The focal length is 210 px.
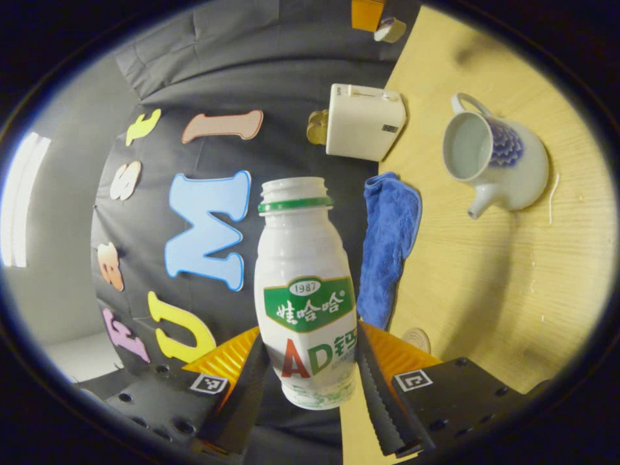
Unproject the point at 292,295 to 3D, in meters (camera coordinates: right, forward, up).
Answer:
(-0.008, 0.091, -0.033)

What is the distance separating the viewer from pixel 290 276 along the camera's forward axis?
0.301ft

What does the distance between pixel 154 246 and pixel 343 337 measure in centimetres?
77.9

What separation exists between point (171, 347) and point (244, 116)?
107.2 cm

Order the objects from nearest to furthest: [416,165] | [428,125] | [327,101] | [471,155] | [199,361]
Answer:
[199,361], [471,155], [428,125], [416,165], [327,101]

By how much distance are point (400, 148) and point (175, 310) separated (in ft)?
3.023

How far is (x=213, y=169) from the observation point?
58.9 centimetres

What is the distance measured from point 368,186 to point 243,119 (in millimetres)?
499

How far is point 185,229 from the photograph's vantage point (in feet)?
1.953

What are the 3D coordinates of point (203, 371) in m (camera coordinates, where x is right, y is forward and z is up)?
(-0.052, 0.069, -0.077)

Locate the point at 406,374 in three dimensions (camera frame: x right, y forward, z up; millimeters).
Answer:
(42, 61, -68)

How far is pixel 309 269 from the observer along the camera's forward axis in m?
0.093

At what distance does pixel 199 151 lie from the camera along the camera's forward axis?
0.592m

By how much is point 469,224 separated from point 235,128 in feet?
2.303

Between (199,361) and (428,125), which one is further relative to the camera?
(428,125)

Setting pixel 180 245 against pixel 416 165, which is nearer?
pixel 416 165

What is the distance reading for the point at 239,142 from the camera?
1.919 feet

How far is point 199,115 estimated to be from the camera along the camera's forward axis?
1.943 feet

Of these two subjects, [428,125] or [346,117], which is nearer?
[428,125]

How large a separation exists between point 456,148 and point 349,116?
0.922 ft

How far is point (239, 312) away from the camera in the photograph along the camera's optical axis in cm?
59.0

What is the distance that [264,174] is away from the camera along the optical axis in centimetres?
58.3

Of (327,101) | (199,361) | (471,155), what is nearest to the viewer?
(199,361)
